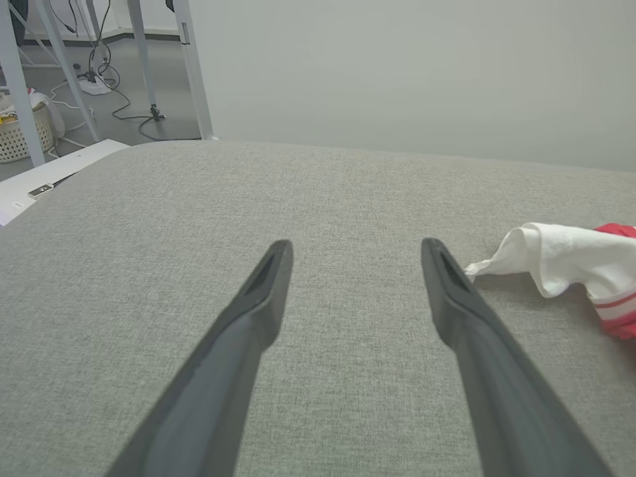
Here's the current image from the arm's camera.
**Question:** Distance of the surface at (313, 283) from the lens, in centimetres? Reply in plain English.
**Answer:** Estimated at 22.1 cm.

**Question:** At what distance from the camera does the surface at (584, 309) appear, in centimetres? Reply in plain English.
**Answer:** The depth is 20.1 cm.

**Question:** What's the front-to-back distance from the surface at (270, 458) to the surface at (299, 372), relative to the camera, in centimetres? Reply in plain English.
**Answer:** About 2.7 cm.

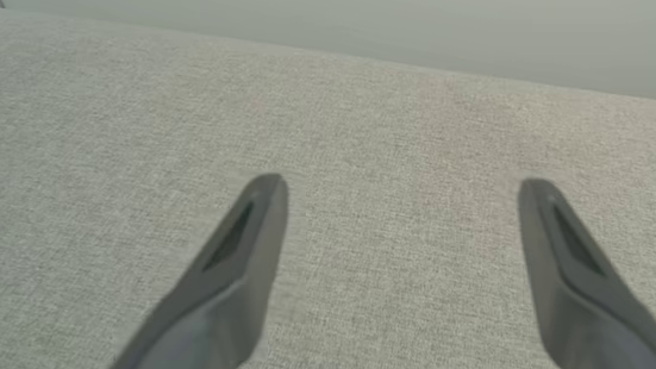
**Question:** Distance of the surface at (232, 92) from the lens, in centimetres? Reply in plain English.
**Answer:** Estimated at 38.0 cm.

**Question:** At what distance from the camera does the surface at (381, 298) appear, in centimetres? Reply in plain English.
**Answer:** The depth is 25.7 cm.

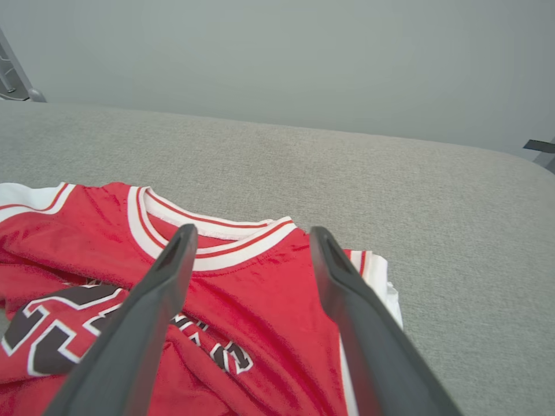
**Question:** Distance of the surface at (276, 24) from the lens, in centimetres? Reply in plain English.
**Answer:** Estimated at 45.5 cm.

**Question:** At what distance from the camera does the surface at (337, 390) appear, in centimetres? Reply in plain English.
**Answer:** The depth is 17.2 cm.

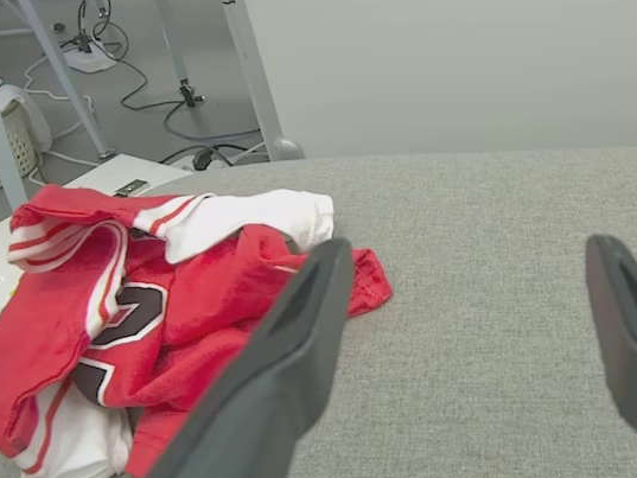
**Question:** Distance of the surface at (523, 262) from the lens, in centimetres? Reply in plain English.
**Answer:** Estimated at 30.9 cm.

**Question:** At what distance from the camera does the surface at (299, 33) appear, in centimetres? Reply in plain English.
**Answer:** The depth is 64.7 cm.

